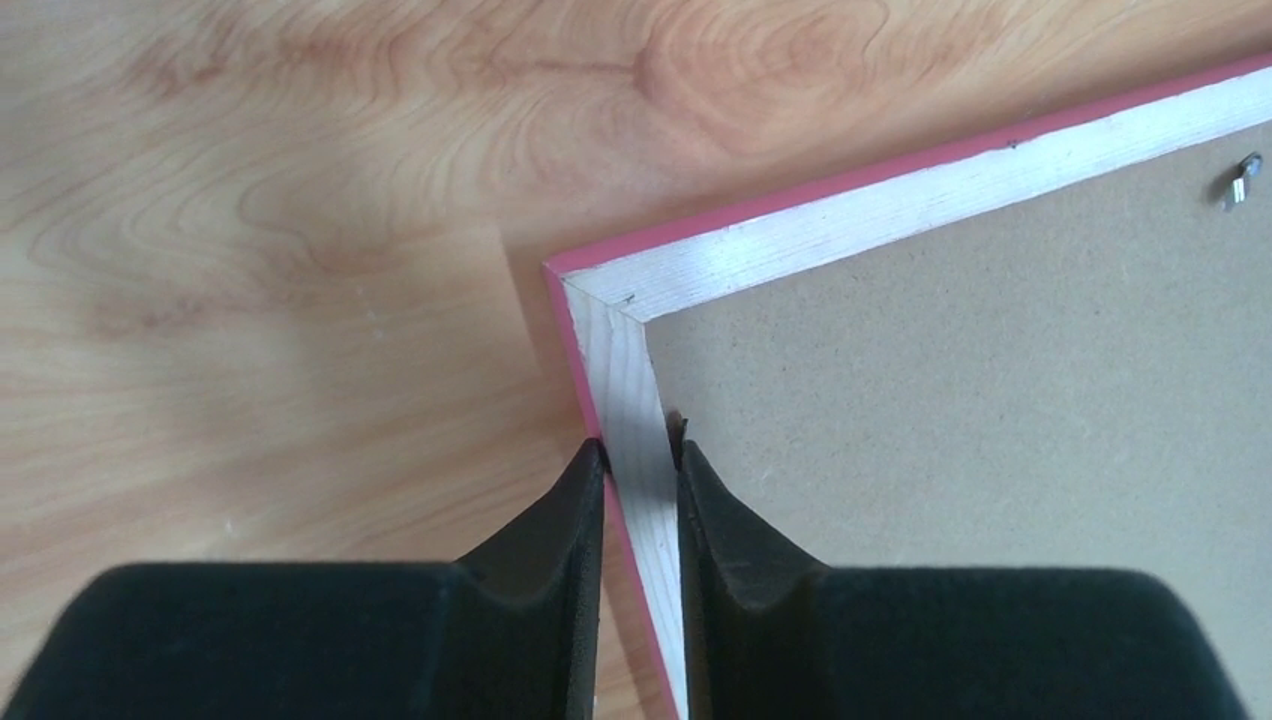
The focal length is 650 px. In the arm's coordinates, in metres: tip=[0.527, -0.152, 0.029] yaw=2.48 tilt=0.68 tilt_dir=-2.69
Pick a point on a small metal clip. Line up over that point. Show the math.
Small metal clip: pixel (1238, 194)
Where the gripper would land: (644, 447)
Offset right in the picture ≈ 0.187 m
Offset up in the picture ≈ 0.059 m
Picture right, in the arm's axes = (cos(yaw), sin(yaw)) = (cos(2.48), sin(2.48)) = (-0.789, 0.614)
Picture up, in the arm's axes = (-sin(yaw), cos(yaw)) = (-0.614, -0.789)
Move = offset right × picture right + offset up × picture up = 0.187 × (-0.789, 0.614) + 0.059 × (-0.614, -0.789) = (-0.184, 0.068) m
Target = tip + move = (0.527, -0.152) + (-0.184, 0.068) = (0.343, -0.084) m
Length of the move = √((-0.184)² + 0.068²) = 0.196 m
Already lined up (within 0.02 m)? 0.196 ≥ 0.02, so no
